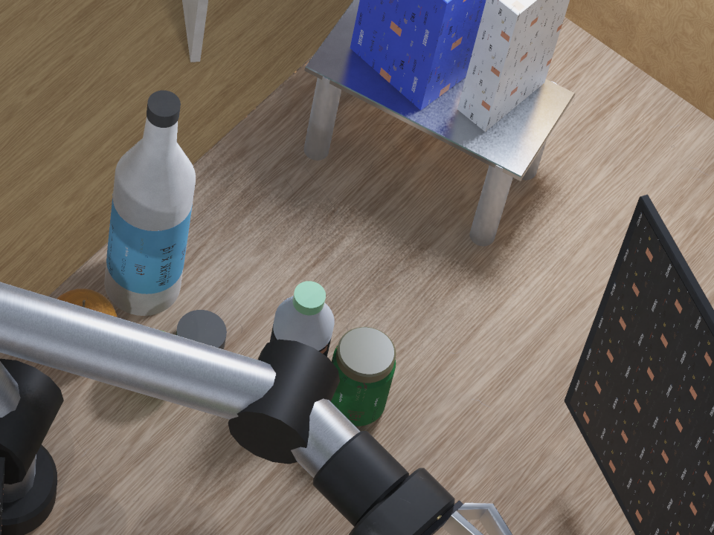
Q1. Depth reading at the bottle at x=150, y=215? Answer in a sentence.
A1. From the viewpoint of this photo, the bottle at x=150, y=215 is 265 centimeters away.

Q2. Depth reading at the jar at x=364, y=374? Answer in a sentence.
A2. From the viewpoint of this photo, the jar at x=364, y=374 is 268 centimeters away.

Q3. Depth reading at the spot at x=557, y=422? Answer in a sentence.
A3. From the viewpoint of this photo, the spot at x=557, y=422 is 279 centimeters away.

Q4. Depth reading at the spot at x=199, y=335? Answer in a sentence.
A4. From the viewpoint of this photo, the spot at x=199, y=335 is 277 centimeters away.

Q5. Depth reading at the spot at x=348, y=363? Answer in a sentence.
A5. From the viewpoint of this photo, the spot at x=348, y=363 is 268 centimeters away.

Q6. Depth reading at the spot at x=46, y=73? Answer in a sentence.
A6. From the viewpoint of this photo, the spot at x=46, y=73 is 401 centimeters away.

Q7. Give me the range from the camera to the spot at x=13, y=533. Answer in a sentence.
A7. From the lens, the spot at x=13, y=533 is about 263 centimeters away.

